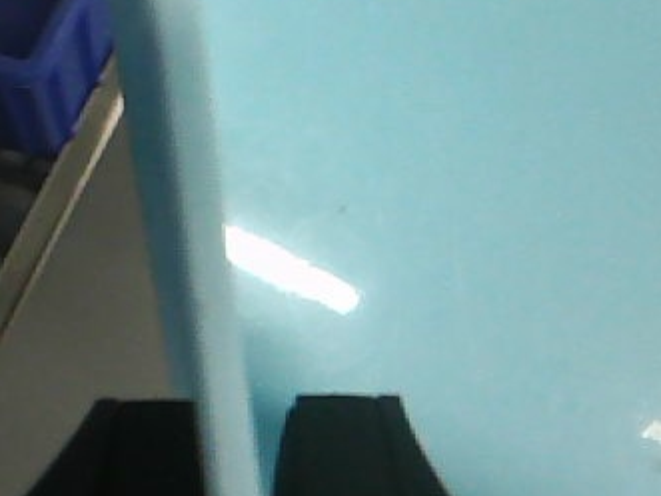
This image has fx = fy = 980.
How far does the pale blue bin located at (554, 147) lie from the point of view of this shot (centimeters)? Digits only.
19.7
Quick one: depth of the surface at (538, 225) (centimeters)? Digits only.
19.2
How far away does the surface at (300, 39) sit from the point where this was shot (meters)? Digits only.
0.193
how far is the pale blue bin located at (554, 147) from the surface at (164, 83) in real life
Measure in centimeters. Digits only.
12.2
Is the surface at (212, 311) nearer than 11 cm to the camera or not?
Yes.
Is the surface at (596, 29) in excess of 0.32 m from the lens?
No.
